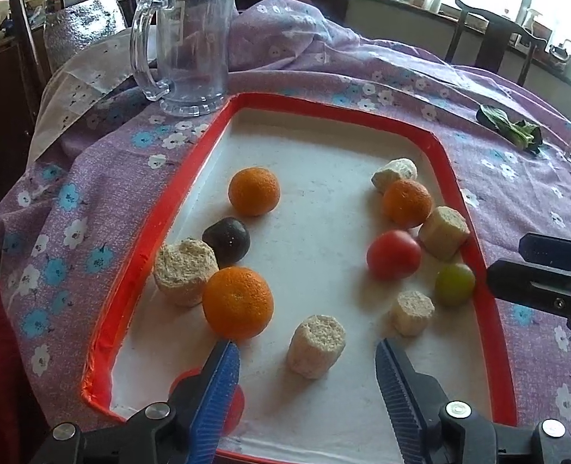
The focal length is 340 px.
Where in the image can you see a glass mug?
[188, 46]

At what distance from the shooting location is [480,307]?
178 mm

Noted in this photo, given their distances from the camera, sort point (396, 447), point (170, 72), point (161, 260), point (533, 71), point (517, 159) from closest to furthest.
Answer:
point (396, 447) → point (161, 260) → point (170, 72) → point (517, 159) → point (533, 71)

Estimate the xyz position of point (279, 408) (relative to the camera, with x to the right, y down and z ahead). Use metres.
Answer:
(-0.004, 0.084, 0.145)

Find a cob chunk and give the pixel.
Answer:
[316, 347]

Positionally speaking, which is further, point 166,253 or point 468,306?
point 468,306

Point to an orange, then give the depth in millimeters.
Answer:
(238, 303), 151 millimeters

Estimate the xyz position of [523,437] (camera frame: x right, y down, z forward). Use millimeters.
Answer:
(59, 50, 56)

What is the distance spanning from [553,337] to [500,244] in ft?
0.314

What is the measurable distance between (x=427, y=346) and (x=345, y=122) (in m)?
0.230

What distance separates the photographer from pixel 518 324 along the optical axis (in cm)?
19.2

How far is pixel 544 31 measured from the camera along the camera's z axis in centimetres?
107.6

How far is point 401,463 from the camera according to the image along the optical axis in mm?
127

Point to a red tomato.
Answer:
(234,411)

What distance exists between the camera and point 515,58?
116.3 centimetres

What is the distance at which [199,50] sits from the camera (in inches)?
11.83

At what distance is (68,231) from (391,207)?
246 mm

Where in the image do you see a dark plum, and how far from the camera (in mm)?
[226, 240], 190 mm

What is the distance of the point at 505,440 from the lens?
0.184 ft

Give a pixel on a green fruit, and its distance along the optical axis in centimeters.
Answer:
(455, 284), 18.7 centimeters

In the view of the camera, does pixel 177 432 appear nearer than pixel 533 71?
Yes

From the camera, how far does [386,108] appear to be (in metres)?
0.409

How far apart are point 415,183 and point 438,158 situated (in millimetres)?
85
